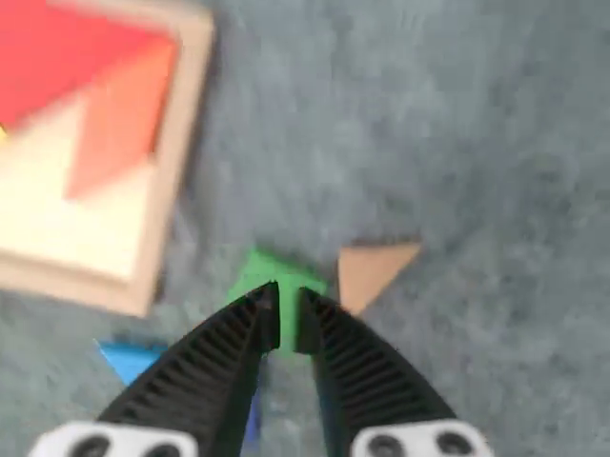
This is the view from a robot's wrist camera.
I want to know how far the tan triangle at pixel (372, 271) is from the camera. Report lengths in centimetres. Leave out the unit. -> 17.5
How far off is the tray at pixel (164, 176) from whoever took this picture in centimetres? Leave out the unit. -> 16.4
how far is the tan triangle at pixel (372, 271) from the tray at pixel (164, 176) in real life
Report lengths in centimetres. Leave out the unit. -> 8.9
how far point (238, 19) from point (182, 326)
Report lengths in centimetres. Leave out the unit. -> 12.5
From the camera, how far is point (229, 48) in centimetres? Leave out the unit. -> 16.3
